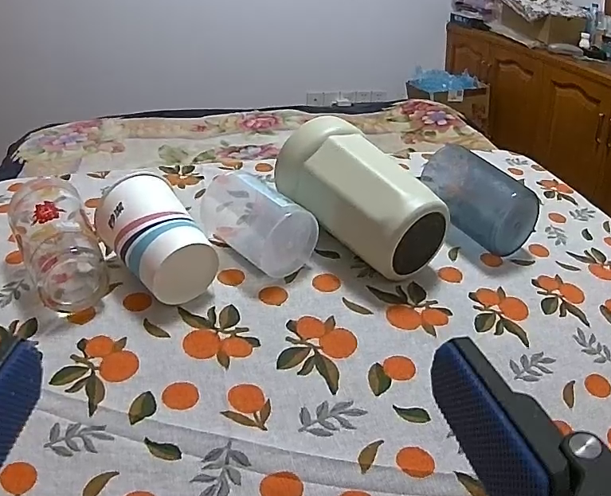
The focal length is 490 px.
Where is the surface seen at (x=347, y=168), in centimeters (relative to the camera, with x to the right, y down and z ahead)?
(3.2, -5.9, 36.6)

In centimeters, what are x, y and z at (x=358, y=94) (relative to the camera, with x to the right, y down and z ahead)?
(28.1, -77.6, 241.2)

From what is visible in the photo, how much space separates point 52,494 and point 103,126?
1.338 meters

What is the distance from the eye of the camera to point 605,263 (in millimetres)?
395

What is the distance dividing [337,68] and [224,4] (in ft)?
2.100

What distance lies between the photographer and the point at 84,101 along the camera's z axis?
2081mm

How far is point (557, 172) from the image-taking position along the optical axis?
5.632 ft

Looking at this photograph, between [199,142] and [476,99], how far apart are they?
1314 mm

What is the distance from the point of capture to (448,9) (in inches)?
89.22

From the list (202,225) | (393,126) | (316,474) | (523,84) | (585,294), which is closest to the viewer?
(316,474)

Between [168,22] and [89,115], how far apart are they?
0.592 metres

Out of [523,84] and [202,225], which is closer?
[202,225]

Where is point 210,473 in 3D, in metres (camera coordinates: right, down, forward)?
(-0.044, 0.113, 0.223)

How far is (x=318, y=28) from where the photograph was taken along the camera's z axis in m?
2.178

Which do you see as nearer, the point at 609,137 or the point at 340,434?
the point at 340,434

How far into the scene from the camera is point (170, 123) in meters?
1.432

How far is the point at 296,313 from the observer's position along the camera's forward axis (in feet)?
1.091

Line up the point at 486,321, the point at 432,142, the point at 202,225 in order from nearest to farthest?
the point at 486,321, the point at 202,225, the point at 432,142

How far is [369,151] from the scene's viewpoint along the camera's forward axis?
381 mm

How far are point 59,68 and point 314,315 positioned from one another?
2172 mm

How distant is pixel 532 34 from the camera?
171.0 centimetres

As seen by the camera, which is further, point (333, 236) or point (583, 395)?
point (333, 236)

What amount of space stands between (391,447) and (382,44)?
7.758ft
